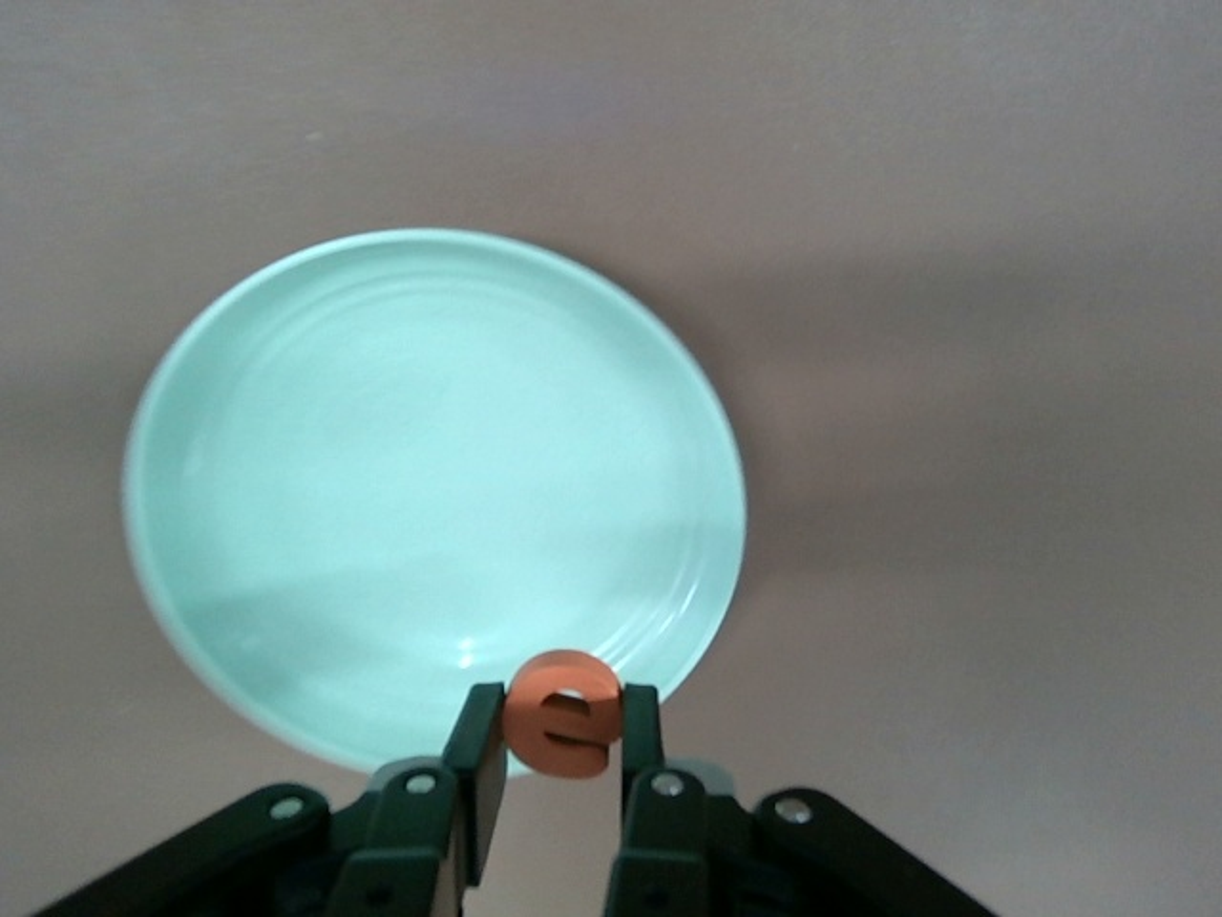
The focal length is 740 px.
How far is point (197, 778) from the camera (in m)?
0.300
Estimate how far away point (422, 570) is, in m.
0.268
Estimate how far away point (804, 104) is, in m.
0.226
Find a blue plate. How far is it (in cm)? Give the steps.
Pixel: (430, 459)
Edges: (134, 561), (722, 411)
Apparent size = sqrt((722 - 134)^2 + (561 - 411)^2) = 607 px
Actual size: about 19.6 cm
Depth = focal length * actual size / apparent size = 740 * 19.6 / 607 = 23.9 cm
